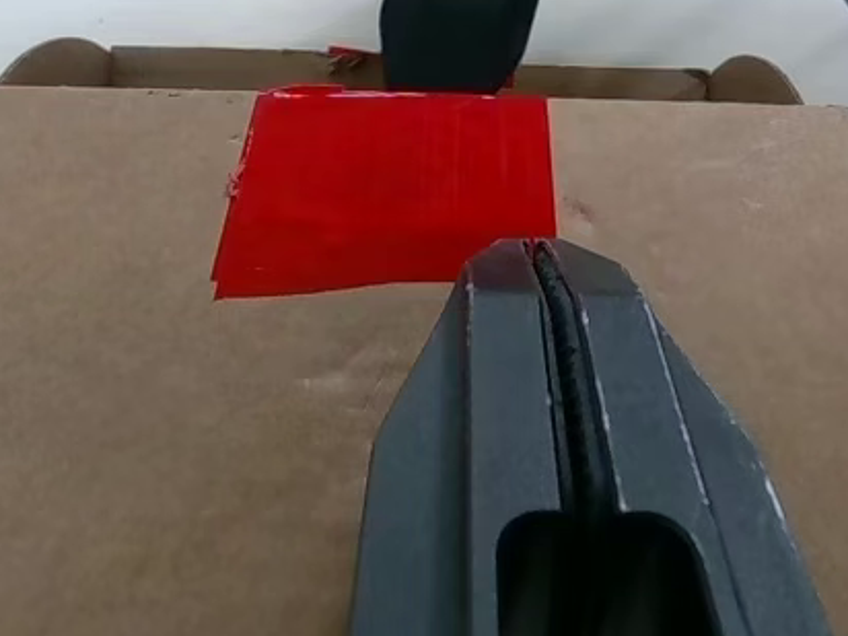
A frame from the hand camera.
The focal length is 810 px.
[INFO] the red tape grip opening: 45 millimeters.
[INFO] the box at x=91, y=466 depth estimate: 89 millimeters.
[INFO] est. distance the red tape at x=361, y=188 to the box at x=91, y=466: 49 millimeters.
